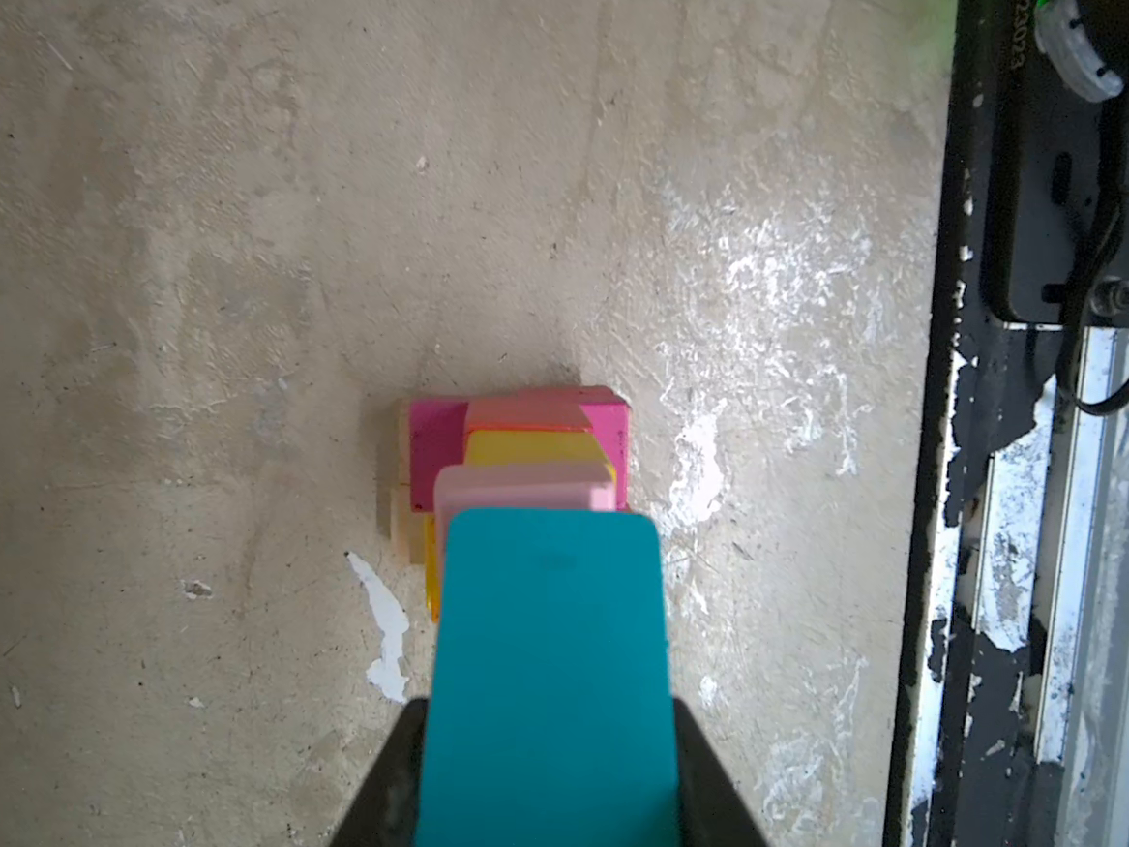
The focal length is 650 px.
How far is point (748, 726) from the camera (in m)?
0.24
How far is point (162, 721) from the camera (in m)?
0.23
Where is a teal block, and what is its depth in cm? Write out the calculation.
Pixel: (549, 726)
Edge pixels: (431, 698), (672, 710)
Size in the image = sqrt((672 - 431)^2 + (710 - 698)^2) = 241 px
Real size ≈ 2.9 cm
Distance = focal length * real size / size in the image = 650 * 2.9 / 241 = 7.8 cm
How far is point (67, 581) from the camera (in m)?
0.22
